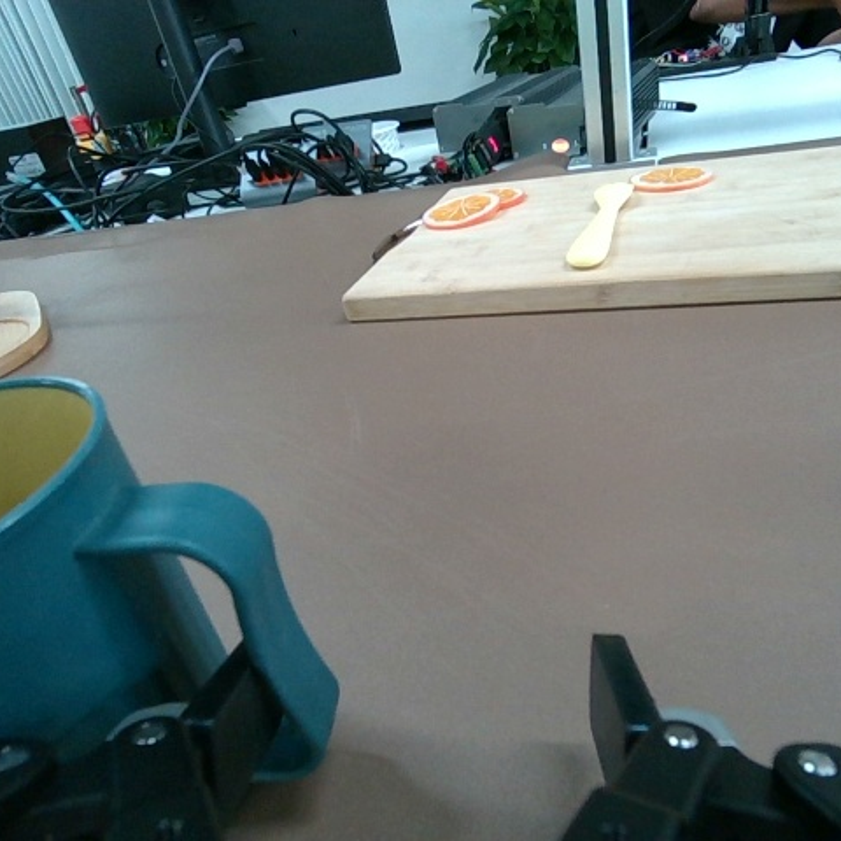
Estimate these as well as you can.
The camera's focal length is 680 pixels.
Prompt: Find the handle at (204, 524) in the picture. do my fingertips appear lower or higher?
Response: lower

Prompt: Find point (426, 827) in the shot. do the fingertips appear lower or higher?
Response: higher

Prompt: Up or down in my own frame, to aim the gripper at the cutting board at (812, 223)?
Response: up

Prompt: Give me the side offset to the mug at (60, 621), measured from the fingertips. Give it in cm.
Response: left 6.1

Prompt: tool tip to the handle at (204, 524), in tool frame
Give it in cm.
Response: left 3.8; up 4.8; back 3.9

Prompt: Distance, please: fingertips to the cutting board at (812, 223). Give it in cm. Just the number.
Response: 34.4

